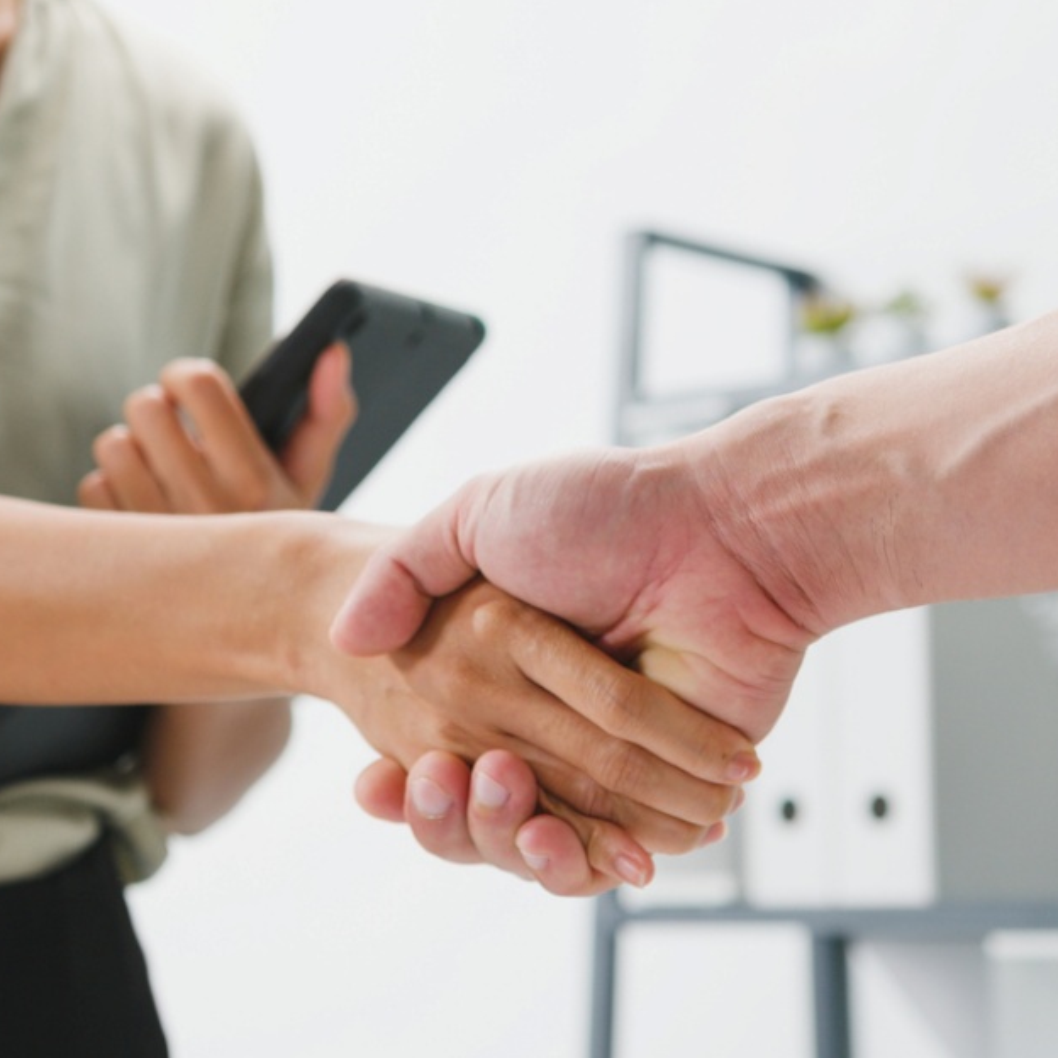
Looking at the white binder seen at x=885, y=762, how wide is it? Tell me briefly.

Around 0.09 m across.

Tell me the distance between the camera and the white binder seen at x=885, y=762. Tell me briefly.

Close to 2.46 m.

